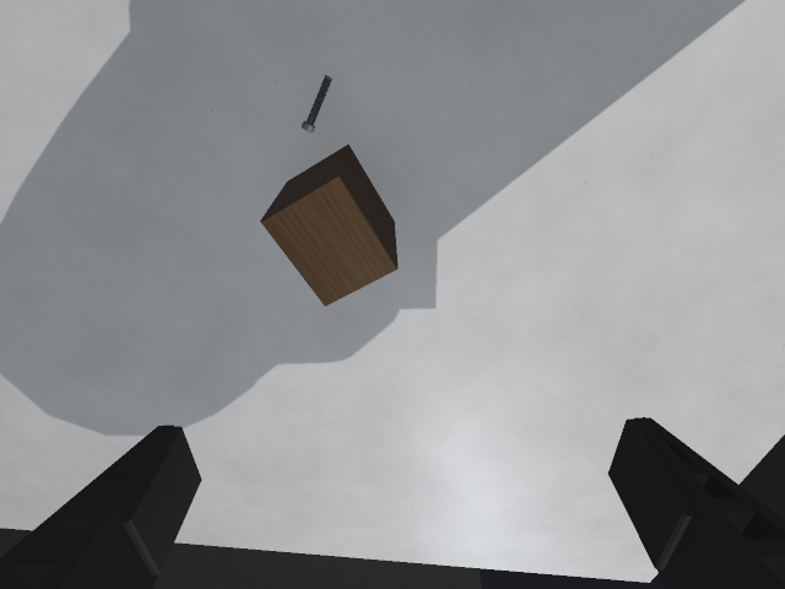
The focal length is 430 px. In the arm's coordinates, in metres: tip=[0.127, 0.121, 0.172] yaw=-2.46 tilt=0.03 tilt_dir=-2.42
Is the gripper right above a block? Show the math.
Block: pixel (334, 227)
Going straight down, the gripper lands at: (389, 208)
Gap right in the image ≈ -0.023 m
Gap up in the image ≈ 0.012 m (measured in the arm's xy plane; from this camera angle, the point appears below the landing spot)
Image right, in the arm's axes = (cos(yaw), sin(yaw)) = (cos(-2.46), sin(-2.46)) = (-0.777, -0.630)
Image up, in the arm's axes = (-sin(yaw), cos(yaw)) = (0.630, -0.777)
Move = gap right · image right + gap up · image up = -0.023 · (-0.777, -0.630) + 0.012 · (0.630, -0.777) = (0.025, 0.005) m
New position = tip + move = (0.127, 0.121) + (0.025, 0.005) = (0.152, 0.126) m
Distance to move = √(0.025² + 0.005²) = 0.025 m
Lined up (within 0.02 m)? 0.025 ≥ 0.02, so no
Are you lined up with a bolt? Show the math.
Bolt: pixel (317, 104)
Going straight down, the gripper lands at: (389, 208)
Gap right in the image ≈ -0.033 m
Gap up in the image ≈ 0.053 m
Image right, in the arm's axes = (cos(yaw), sin(yaw)) = (cos(-2.46), sin(-2.46)) = (-0.777, -0.630)
Image up, in the arm's axes = (-sin(yaw), cos(yaw)) = (0.630, -0.777)
Move = gap right · image right + gap up · image up = -0.033 · (-0.777, -0.630) + 0.053 · (0.630, -0.777) = (0.059, -0.020) m
New position = tip + move = (0.127, 0.121) + (0.059, -0.020) = (0.186, 0.101) m
Distance to move = √(0.059² + (-0.020)²) = 0.062 m
Lined up (within 0.02 m)? 0.062 ≥ 0.02, so no
